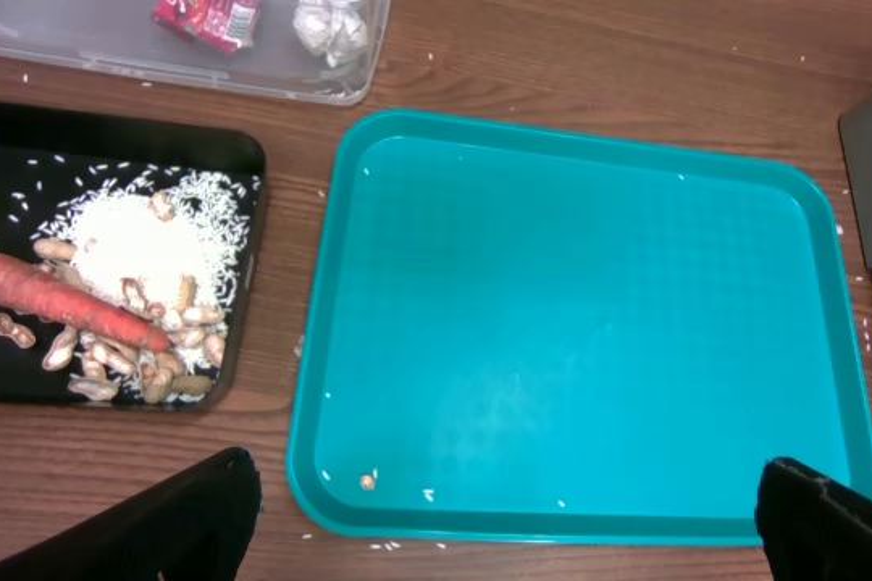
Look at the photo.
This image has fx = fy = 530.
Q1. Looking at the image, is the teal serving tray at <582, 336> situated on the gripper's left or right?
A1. Right for the teal serving tray at <582, 336>.

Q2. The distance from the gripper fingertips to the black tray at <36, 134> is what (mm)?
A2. My estimate: 428 mm.

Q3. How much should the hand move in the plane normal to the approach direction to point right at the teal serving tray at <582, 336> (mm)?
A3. Move 53 mm to the right and 128 mm down.

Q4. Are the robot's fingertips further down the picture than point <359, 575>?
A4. No.

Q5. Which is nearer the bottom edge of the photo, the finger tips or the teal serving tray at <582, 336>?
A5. The finger tips are nearer the bottom of the photo than the teal serving tray at <582, 336>.

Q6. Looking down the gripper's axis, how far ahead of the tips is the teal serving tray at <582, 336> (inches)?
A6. About 10.3 in along the axis.

